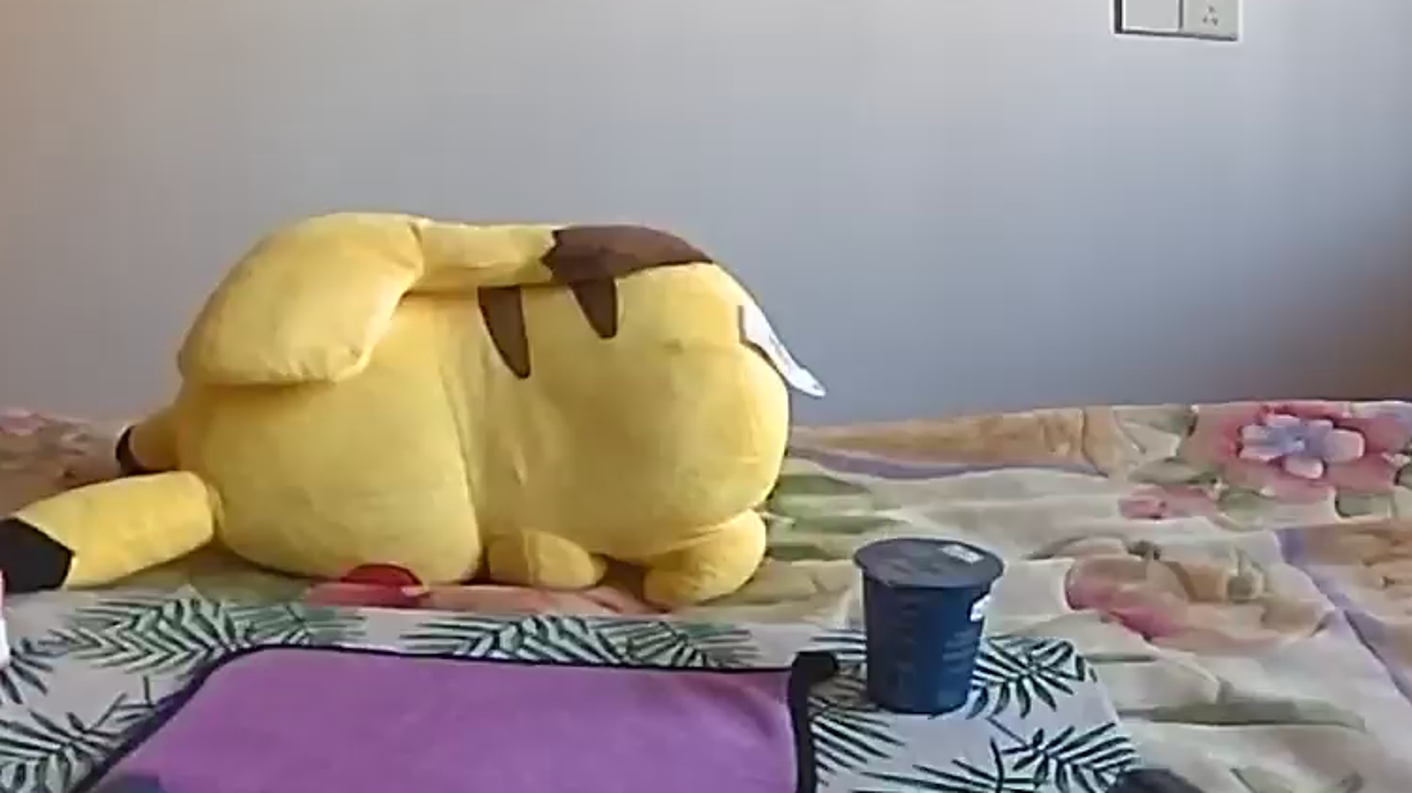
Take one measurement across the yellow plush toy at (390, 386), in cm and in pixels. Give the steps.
Physical size ≈ 21.3 cm
Edges: (385, 564), (395, 216)
Size in the image = √((395 - 385)² + (564 - 216)²) = 348 px
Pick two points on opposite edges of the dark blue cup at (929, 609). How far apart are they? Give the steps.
Physical size ≈ 7.9 cm
Edges: (929, 539), (929, 714)
Size in the image = 714 - 539 = 175 px
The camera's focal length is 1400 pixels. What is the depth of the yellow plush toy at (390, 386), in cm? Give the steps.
Distance from the camera = focal length × physical size / size in the image = 1400 × 21.3 / 348 = 85.7 cm
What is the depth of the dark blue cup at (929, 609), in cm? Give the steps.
Distance from the camera = focal length × physical size / size in the image = 1400 × 7.9 / 175 = 63.2 cm
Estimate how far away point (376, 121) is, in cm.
181.0
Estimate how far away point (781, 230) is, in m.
1.789
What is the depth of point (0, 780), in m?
0.526
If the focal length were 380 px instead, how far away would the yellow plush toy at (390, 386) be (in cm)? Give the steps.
Distance from the camera = focal length × physical size / size in the image = 380 × 21.3 / 348 = 23.3 cm
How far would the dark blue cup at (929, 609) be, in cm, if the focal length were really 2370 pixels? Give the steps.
Distance from the camera = focal length × physical size / size in the image = 2370 × 7.9 / 175 = 107.0 cm
